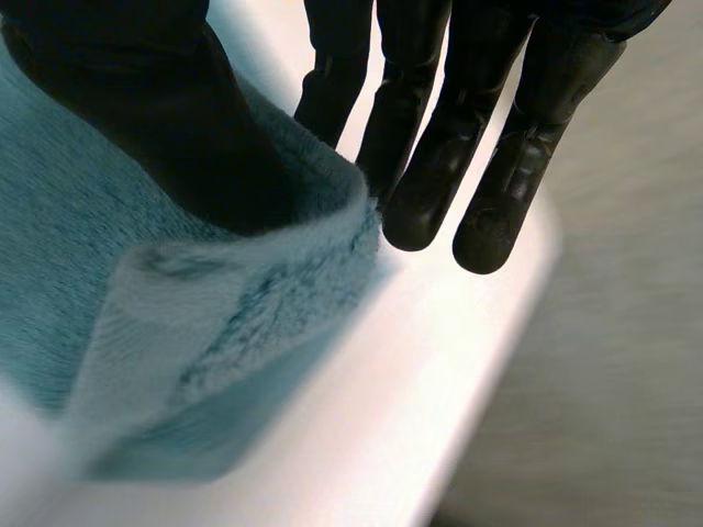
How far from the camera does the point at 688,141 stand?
1.686 ft

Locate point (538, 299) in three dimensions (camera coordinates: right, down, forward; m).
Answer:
(0.319, 0.065, 0.720)

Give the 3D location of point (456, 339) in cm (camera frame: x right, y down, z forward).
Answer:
(10.8, 7.9, 43.1)

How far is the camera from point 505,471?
0.977 metres

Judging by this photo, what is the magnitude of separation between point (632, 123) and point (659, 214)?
128 millimetres

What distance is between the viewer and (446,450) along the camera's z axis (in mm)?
389

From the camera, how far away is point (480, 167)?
22.35 inches

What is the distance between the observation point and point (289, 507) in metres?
0.287

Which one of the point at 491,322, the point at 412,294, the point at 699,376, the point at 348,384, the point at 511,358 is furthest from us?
the point at 511,358

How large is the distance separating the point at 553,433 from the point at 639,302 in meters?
0.355

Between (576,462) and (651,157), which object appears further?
(576,462)

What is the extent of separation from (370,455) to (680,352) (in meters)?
0.563

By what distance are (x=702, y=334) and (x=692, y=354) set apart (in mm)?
38

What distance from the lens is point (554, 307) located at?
2.332ft

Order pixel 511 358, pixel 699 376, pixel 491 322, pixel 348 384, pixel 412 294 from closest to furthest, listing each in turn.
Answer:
pixel 348 384, pixel 412 294, pixel 491 322, pixel 699 376, pixel 511 358

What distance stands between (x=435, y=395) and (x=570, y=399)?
53.1 cm

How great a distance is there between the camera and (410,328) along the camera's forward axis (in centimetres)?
38.5

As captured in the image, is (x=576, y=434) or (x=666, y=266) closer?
(x=666, y=266)

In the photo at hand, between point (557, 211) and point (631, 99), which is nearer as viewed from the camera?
point (631, 99)

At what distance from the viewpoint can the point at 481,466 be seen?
101.7 cm

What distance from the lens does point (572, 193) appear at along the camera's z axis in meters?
0.612

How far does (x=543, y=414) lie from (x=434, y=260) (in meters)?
0.573

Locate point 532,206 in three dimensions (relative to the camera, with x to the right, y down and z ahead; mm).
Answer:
(279, -80, 653)
